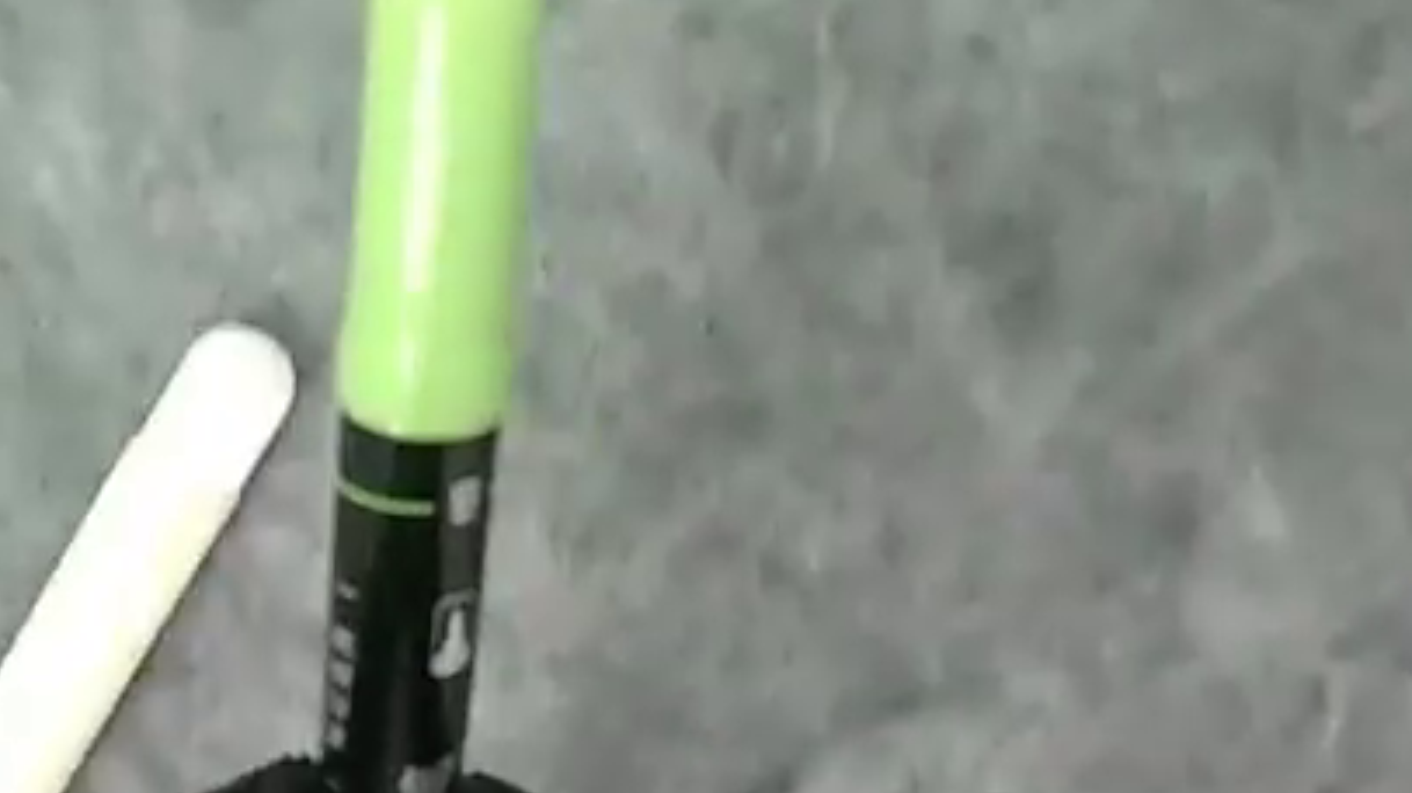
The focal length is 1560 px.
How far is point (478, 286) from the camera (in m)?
0.102
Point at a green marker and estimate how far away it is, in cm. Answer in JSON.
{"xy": [436, 189], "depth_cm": 9.9}
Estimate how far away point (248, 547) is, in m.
0.164
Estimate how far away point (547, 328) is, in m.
0.157
